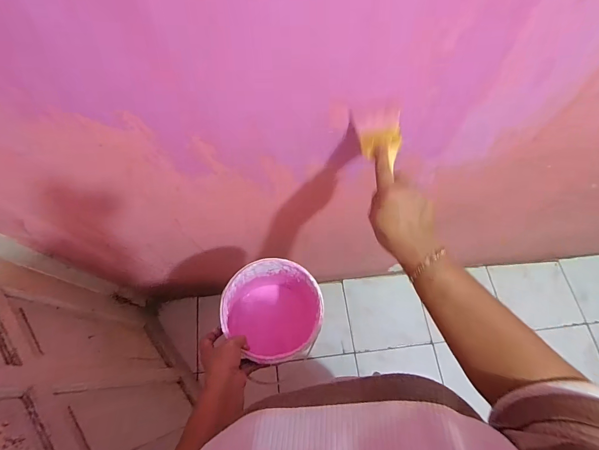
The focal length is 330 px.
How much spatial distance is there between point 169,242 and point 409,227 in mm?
622

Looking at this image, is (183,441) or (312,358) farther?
(312,358)

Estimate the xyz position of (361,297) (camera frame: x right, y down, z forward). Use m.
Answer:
(0.237, 0.274, 1.252)

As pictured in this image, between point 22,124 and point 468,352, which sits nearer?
point 468,352

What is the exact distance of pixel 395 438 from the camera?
10.91 inches

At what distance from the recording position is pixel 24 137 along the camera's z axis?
461 millimetres

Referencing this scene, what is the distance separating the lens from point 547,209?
85.2 cm

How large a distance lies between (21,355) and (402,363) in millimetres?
1068

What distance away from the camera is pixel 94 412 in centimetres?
58.8

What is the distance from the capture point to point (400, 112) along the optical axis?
462mm

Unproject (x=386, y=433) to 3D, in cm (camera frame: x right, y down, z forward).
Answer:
(7.5, 17.9, 28.4)

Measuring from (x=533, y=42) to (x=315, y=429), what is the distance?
0.48m

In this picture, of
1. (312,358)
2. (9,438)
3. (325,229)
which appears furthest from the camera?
(312,358)

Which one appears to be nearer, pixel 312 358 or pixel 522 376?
pixel 522 376

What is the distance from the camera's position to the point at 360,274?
1.14 meters

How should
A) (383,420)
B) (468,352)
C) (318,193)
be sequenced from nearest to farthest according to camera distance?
1. (383,420)
2. (468,352)
3. (318,193)

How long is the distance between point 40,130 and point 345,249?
86.6 cm

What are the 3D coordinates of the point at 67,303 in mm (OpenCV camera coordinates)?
(-565, 192, 805)

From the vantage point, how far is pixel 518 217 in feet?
2.78

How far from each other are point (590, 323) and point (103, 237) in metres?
1.60

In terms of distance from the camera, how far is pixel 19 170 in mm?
513

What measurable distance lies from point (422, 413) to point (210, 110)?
0.46 meters

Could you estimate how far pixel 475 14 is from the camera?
13.46 inches
